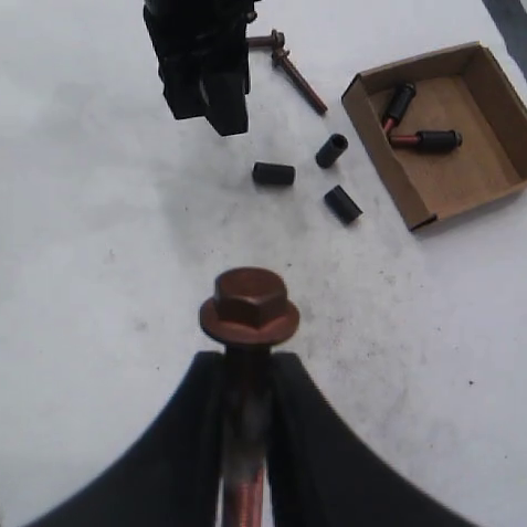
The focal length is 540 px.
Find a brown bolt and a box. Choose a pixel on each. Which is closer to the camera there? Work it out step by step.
Brown bolt: at (278, 54), depth ≈ 50.6 cm
Box: at (467, 96), depth ≈ 56.6 cm
Depths: 50.6 < 56.6
Closer to the camera: brown bolt
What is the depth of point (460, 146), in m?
0.541
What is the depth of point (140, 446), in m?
0.079
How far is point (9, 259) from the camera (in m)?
0.402
